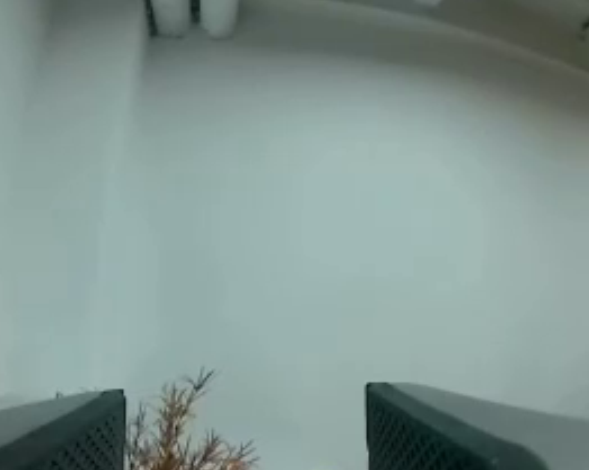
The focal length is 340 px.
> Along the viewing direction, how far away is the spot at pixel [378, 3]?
147.8 cm
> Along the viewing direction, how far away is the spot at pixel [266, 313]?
124.1 cm
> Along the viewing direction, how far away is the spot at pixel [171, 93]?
126.9 cm
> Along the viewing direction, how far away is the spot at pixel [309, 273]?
130.1 cm
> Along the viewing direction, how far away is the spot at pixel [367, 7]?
147.0 cm
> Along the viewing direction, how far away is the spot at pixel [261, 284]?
125.2 cm
